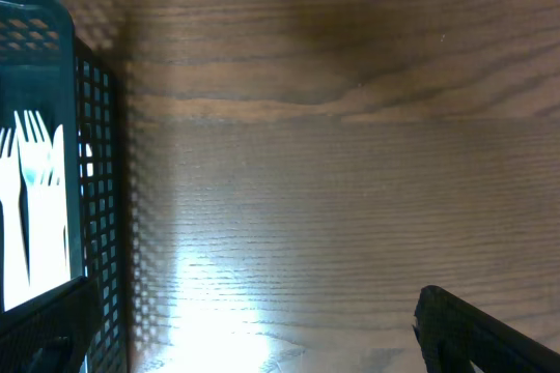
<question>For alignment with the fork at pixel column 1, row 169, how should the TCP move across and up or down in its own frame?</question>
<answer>left by 19.3 cm, then down by 2.3 cm</answer>
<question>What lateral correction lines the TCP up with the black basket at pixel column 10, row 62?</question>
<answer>left by 18.3 cm</answer>
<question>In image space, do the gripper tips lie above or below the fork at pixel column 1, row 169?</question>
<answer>below</answer>
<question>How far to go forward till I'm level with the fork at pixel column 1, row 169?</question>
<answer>around 16.1 cm</answer>
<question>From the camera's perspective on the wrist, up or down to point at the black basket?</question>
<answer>up</answer>
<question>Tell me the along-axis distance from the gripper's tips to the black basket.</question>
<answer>around 19.0 cm</answer>
